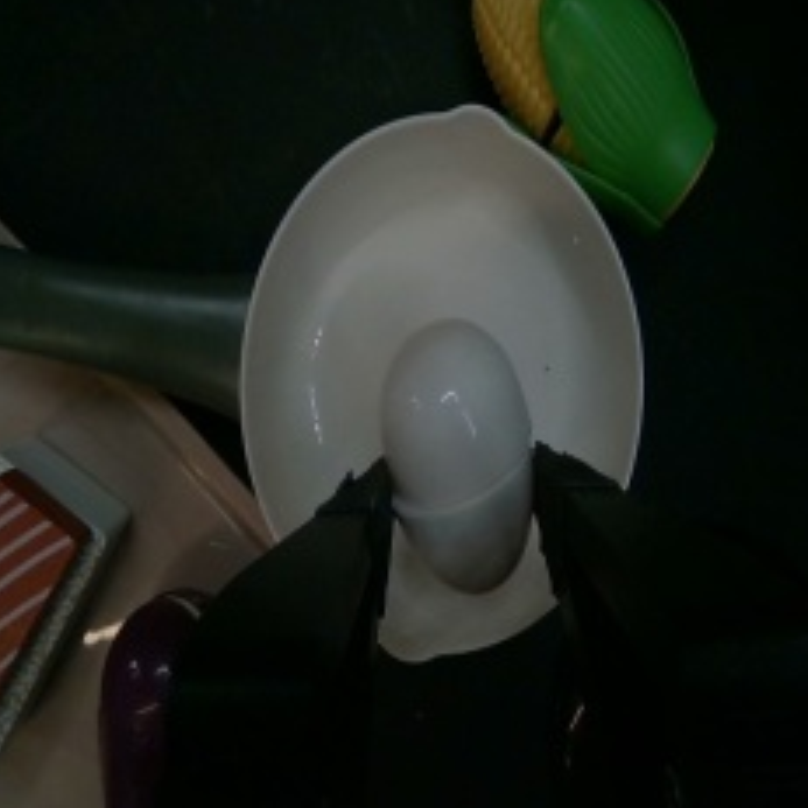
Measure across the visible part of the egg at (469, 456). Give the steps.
Physical size: about 3.3 cm
Opposite edges: (386, 456), (529, 456)
Size in the image = 529 - 386 = 143 px
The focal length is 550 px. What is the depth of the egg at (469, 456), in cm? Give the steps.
Depth = focal length * physical size / size in the image = 550 * 3.3 / 143 = 12.7 cm
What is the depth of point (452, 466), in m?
0.118
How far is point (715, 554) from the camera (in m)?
0.088
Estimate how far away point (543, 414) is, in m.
0.165
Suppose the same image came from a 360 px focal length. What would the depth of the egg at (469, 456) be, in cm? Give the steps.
Depth = focal length * physical size / size in the image = 360 * 3.3 / 143 = 8.3 cm
